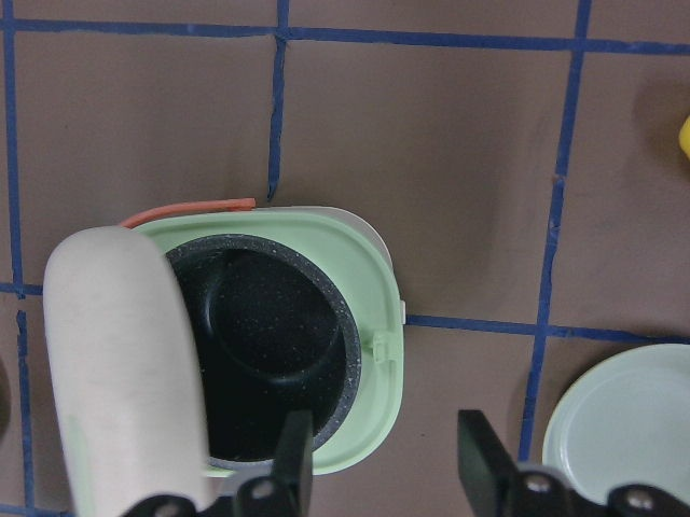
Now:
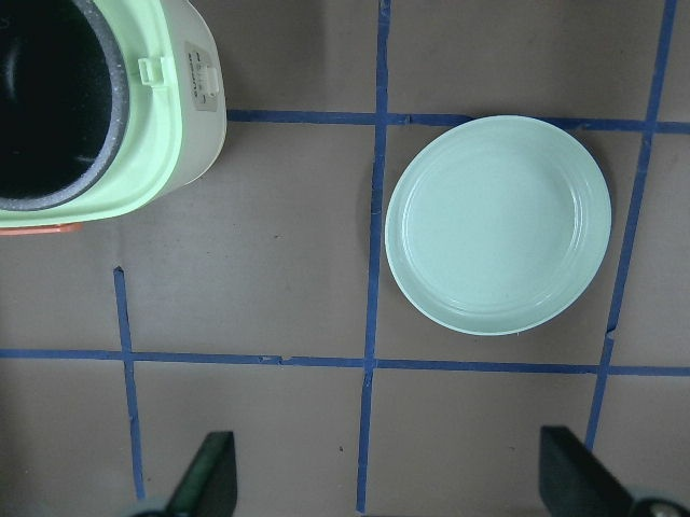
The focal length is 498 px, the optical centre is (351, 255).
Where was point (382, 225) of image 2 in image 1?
[533, 432]
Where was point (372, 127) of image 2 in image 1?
[531, 337]
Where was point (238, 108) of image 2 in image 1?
hidden
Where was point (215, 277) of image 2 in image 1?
[355, 470]
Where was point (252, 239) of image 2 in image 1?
[398, 436]
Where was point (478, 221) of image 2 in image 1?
[637, 438]
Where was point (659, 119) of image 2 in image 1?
out of view
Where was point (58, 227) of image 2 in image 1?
hidden
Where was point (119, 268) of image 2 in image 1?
hidden
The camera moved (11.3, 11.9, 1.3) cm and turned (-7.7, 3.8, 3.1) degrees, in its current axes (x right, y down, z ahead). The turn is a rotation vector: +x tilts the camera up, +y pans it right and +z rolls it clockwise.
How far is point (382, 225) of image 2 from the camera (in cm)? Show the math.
Match in image 1: (533, 432)
Lens distortion: small
Without the rotation = (533, 432) rotated by (7.7, -3.8, -3.1) degrees = (498, 348)
Disparity in y = 348 - 225 = 123 px
Pixels from centre = 348 - 255 = 93 px
Depth = (focal length × move down - pixels from centre × move ahead) / disparity = (498 × 11.9 - 93 × 1.3) / 123 = (5926.2 - 120.9) / 123 = 5805.3 / 123 = 47.2 cm
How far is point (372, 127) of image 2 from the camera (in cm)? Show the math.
Match in image 1: (531, 337)
Lens distortion: small
Without the rotation = (531, 337) rotated by (7.7, -3.8, -3.1) degrees = (495, 260)
Disparity in y = 260 - 127 = 133 px
Pixels from centre = 260 - 255 = 5 px
Depth = (focal length × move down - pixels from centre × move ahead) / disparity = (498 × 11.9 - 5 × 1.3) / 133 = (5926.2 - 6.5) / 133 = 5919.7 / 133 = 44.5 cm
